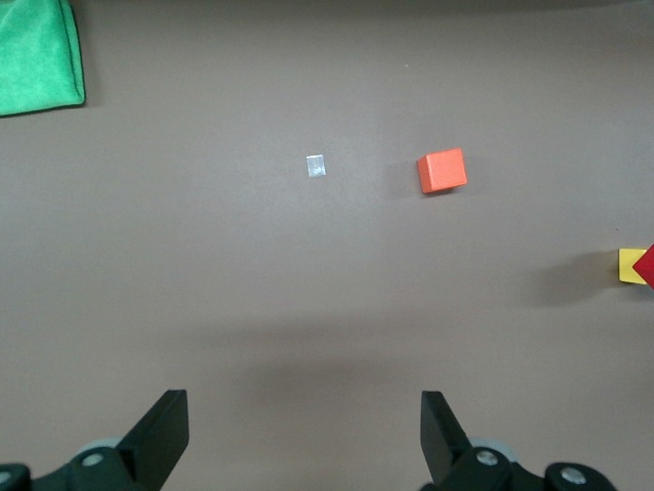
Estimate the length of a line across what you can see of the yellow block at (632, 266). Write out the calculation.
Real size ~ 5.0 cm
Edge pixels: (632, 249), (632, 282)
Size in the image = 282 - 249 = 33 px
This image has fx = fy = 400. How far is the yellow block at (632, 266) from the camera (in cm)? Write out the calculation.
Distance = focal length * real size / size in the image = 400 * 5.0 / 33 = 60.6 cm
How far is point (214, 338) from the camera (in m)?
0.58
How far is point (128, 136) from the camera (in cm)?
56.1
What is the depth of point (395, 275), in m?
0.58
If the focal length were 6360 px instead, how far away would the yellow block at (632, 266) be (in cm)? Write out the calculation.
Distance = focal length * real size / size in the image = 6360 * 5.0 / 33 = 963.6 cm
